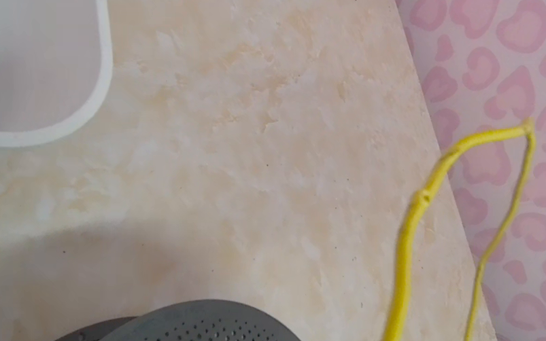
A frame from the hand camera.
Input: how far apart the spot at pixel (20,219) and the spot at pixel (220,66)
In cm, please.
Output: around 18.7 centimetres
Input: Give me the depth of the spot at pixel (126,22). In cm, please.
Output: around 32.2 centimetres
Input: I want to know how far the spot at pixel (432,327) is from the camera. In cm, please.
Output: around 50.7 centimetres
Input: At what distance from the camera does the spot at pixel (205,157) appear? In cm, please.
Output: around 33.5 centimetres
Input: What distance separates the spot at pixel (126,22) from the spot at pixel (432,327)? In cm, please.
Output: around 42.8 centimetres
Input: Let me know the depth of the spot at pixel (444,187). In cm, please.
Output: around 64.5 centimetres
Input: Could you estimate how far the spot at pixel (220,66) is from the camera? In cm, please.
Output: around 37.4 centimetres
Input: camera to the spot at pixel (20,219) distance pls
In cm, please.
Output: around 24.0 centimetres
